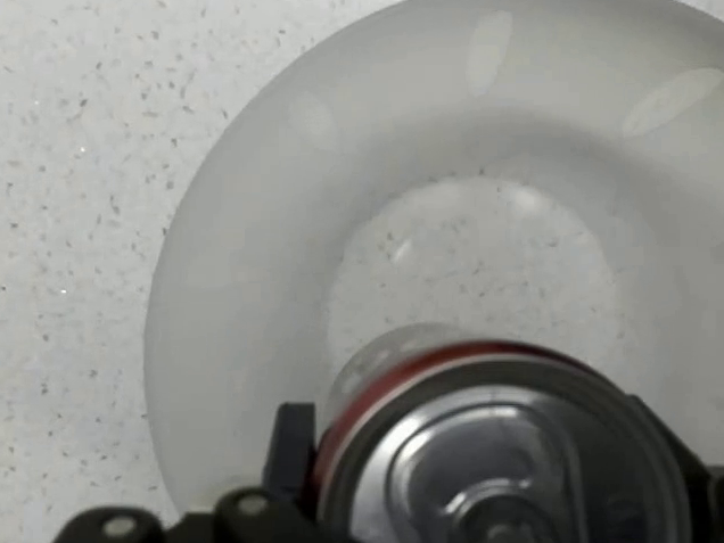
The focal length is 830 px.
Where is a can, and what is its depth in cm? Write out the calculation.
Pixel: (496, 469)
Edges: (314, 462), (685, 492)
Size in the image = √((685 - 314)² + (492 - 462)²) = 372 px
True size ≈ 6.0 cm
Depth = focal length · true size / size in the image = 830 · 6.0 / 372 = 13.4 cm
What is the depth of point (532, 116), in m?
0.284
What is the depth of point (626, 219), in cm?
29.1
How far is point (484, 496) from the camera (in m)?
0.136
